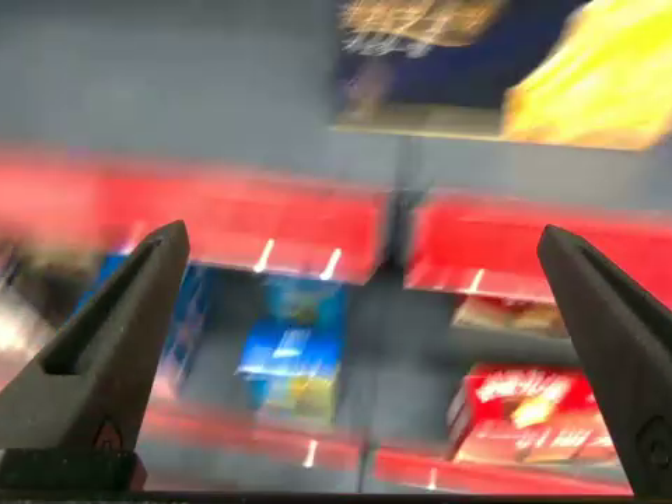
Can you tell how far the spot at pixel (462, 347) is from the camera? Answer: It's roughly 542 mm from the lens.
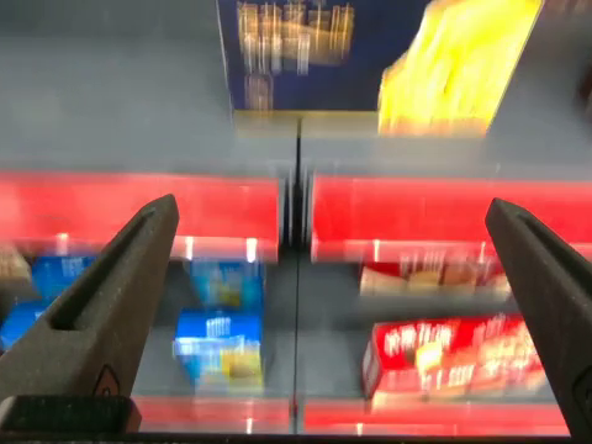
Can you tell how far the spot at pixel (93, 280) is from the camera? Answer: It's roughly 86 mm from the lens.
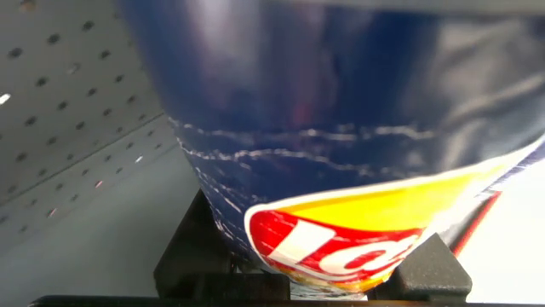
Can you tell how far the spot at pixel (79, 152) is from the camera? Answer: It's roughly 257 mm from the lens.
